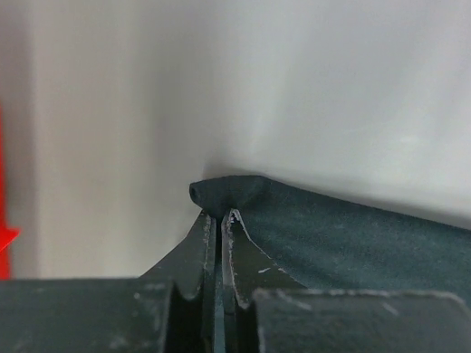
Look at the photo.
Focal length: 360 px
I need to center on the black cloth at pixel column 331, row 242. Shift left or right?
right
